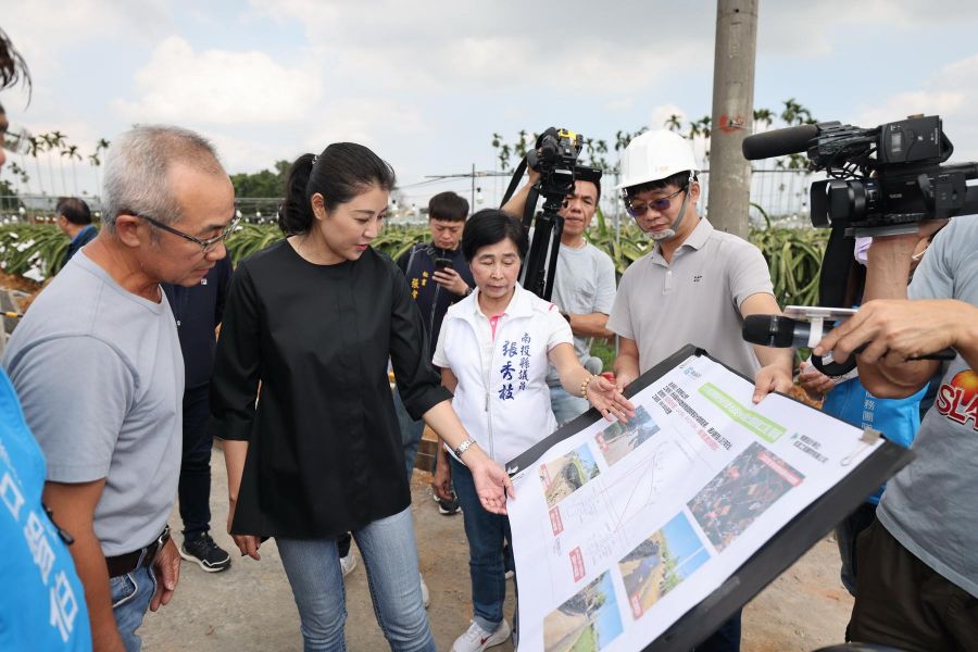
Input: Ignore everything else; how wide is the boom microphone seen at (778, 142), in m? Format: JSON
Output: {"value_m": 0.06}
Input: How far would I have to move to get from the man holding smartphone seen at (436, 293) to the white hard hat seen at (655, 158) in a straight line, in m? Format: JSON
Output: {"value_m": 1.55}
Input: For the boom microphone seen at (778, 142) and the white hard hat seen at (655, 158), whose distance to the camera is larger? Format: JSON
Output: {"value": "white hard hat"}
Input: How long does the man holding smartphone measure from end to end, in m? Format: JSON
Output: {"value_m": 1.59}
